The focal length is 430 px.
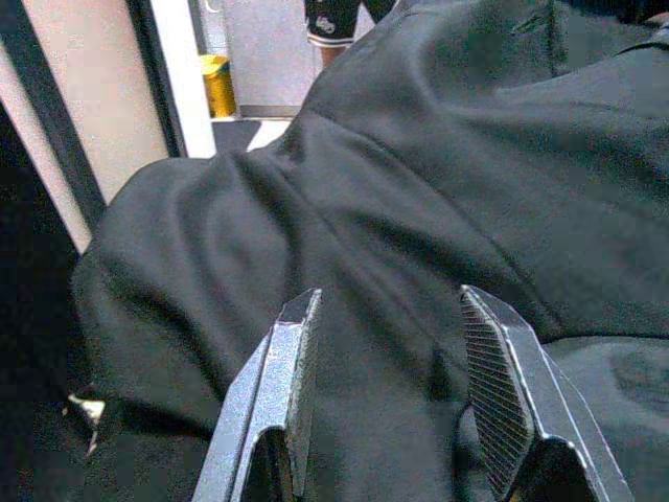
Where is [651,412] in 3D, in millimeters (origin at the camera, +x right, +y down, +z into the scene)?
(87, 46, 120)

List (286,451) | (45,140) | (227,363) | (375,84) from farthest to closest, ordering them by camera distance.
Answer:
(45,140) > (375,84) > (227,363) > (286,451)

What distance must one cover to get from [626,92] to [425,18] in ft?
0.312

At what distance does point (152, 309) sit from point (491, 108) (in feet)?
0.478

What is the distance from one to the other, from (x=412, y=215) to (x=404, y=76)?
63 mm

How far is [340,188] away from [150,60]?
975 mm

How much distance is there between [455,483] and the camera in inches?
4.47

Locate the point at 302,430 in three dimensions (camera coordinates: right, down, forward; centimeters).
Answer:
(-0.7, 3.4, 8.0)

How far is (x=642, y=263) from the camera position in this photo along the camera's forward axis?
140 millimetres

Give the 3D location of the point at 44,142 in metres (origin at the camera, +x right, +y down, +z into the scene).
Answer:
(-0.520, -0.187, 0.738)

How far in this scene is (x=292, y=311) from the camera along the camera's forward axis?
94mm

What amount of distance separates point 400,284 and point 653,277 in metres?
0.083

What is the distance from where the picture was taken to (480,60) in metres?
0.200

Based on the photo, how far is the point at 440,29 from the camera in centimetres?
19.7

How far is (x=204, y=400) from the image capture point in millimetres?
128

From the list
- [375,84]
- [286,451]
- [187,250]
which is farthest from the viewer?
[375,84]

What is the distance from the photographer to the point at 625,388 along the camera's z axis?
124 mm

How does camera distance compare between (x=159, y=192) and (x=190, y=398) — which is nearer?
(x=190, y=398)

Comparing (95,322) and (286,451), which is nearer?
(286,451)

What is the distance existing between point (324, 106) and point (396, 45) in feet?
0.141

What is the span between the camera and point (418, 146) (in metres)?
0.156

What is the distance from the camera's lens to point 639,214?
14.7cm
